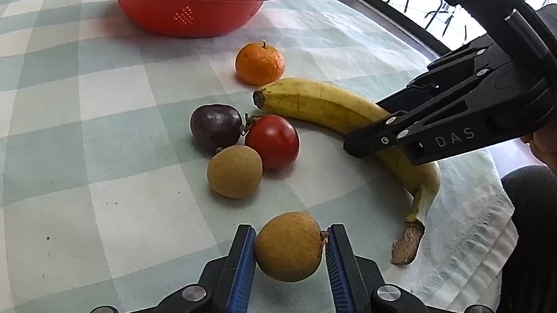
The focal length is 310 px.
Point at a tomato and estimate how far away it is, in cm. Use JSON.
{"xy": [273, 137], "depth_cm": 17.0}
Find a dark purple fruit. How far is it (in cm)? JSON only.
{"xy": [217, 126], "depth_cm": 16.8}
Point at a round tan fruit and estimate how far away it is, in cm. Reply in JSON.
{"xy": [289, 245], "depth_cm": 10.7}
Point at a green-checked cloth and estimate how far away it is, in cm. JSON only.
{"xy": [54, 186], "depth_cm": 12.7}
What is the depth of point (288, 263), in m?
0.105
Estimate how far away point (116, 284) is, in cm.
10.9
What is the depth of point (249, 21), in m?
0.320
